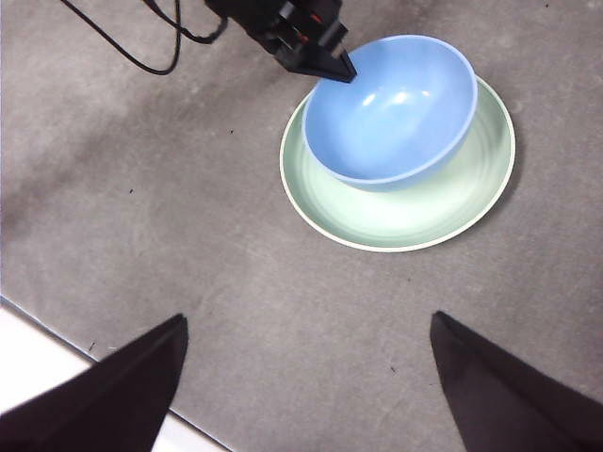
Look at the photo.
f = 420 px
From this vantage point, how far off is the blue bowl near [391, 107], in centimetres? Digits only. 39.4
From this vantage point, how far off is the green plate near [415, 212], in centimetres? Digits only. 36.1
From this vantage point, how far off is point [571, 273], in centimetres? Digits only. 32.1
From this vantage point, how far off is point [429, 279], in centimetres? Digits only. 34.2
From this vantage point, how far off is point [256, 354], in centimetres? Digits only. 34.9
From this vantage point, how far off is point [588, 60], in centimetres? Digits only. 38.7
